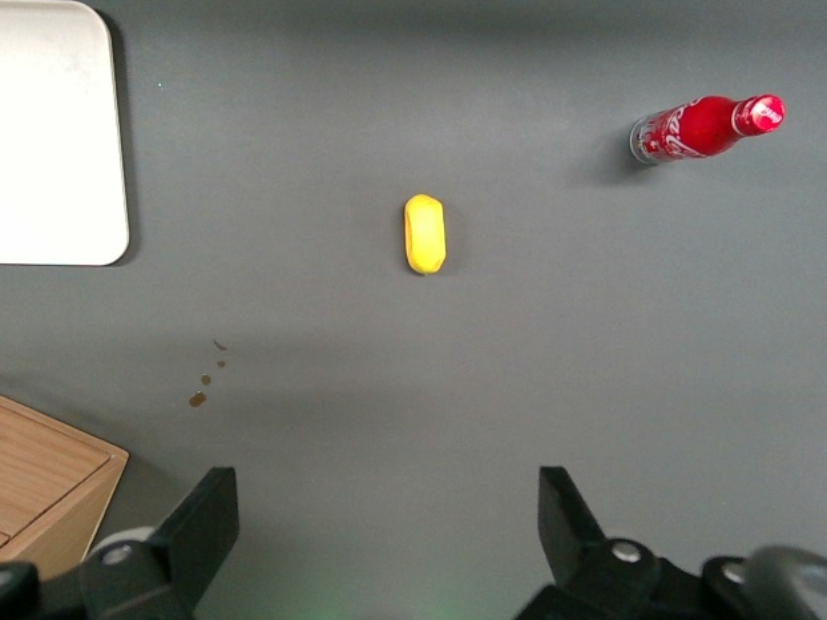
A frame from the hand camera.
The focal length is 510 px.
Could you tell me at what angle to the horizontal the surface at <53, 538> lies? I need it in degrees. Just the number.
90
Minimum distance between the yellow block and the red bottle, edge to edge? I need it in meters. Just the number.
0.205
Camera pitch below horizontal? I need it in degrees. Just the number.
77
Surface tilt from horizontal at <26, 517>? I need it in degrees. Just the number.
88
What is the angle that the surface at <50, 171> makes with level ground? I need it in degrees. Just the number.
0
